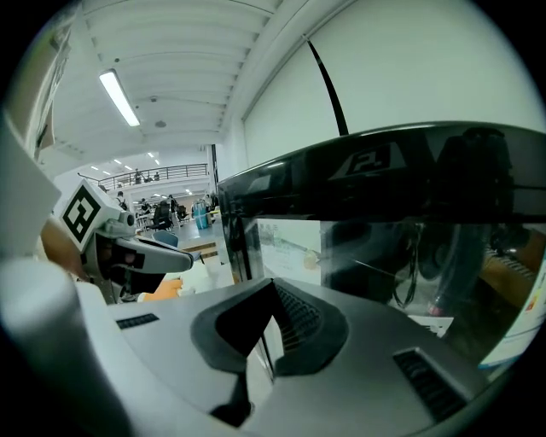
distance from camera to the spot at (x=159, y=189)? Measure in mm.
5287 millimetres

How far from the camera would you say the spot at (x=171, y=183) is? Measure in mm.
5927 millimetres

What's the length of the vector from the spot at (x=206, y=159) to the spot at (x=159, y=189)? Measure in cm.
301.5 centimetres

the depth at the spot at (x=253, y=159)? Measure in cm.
191.9 centimetres

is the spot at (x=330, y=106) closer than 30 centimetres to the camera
no

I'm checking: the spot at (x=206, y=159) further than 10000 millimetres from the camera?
no

